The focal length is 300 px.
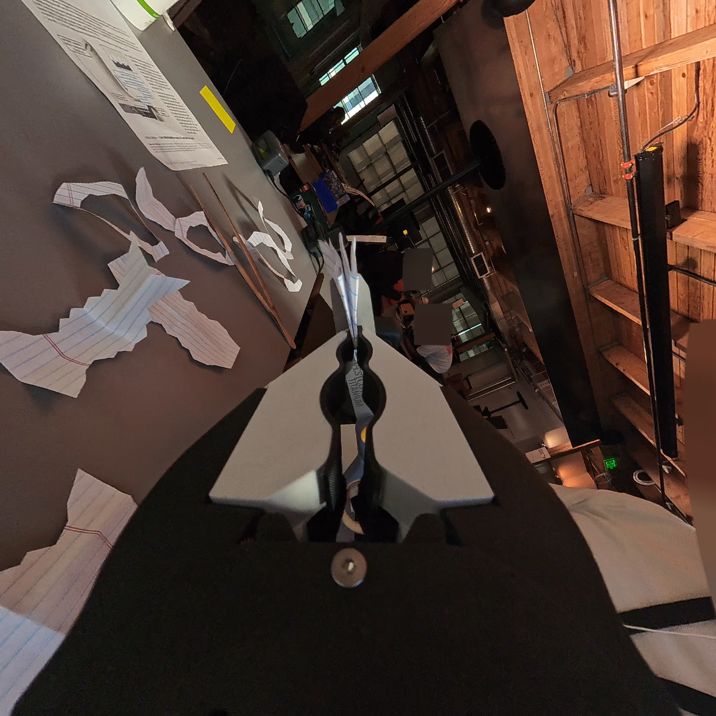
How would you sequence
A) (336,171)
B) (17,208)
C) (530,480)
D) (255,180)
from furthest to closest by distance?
(336,171)
(255,180)
(17,208)
(530,480)

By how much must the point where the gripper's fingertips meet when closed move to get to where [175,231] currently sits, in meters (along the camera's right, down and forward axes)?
(-0.200, -0.124, 0.176)

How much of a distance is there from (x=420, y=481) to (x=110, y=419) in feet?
0.698

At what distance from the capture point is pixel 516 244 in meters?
4.059

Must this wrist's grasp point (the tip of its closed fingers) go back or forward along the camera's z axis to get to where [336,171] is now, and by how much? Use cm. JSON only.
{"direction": "forward", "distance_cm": 435.3}

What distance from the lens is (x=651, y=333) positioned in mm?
3124

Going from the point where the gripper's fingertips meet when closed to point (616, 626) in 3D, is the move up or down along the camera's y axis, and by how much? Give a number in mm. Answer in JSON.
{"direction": "down", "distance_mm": 56}

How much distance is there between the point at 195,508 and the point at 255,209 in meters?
0.603

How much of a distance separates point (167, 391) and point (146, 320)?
5.6 centimetres

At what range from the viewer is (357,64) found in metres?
3.055

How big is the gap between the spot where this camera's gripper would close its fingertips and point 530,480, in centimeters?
10.3

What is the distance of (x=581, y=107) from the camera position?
3.185 m

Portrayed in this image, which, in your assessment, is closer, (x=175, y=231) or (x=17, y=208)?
(x=17, y=208)

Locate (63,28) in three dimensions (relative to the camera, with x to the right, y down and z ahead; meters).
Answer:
(-0.314, -0.351, 0.319)

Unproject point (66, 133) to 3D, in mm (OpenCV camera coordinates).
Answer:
(-255, -197, 263)

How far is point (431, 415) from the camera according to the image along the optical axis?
3.34 inches

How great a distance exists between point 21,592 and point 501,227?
468.7cm

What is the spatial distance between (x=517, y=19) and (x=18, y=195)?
447.4cm

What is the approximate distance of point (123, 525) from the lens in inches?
6.61

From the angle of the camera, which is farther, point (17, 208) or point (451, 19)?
point (451, 19)

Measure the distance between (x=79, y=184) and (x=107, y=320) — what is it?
0.405 ft

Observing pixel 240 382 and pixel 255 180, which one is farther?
pixel 255 180

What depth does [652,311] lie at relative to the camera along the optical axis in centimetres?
297.9

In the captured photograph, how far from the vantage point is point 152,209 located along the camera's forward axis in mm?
314

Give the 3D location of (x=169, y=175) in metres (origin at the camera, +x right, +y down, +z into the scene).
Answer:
(-0.233, -0.225, 0.370)

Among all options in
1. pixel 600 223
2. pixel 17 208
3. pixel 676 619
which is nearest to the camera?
pixel 17 208

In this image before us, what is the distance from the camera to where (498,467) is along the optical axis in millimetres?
71
